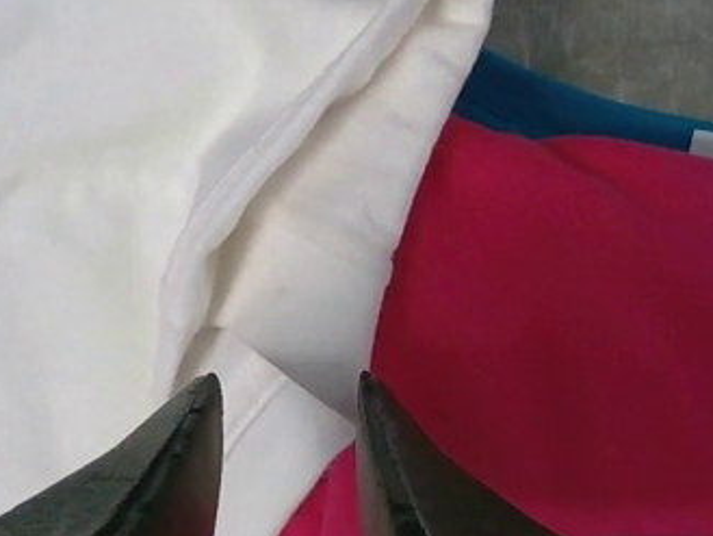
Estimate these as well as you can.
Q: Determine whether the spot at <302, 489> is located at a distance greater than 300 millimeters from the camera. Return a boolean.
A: False
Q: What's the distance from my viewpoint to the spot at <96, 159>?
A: 22 centimeters
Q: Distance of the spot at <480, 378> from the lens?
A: 16 centimeters
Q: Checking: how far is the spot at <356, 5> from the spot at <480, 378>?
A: 8 centimeters
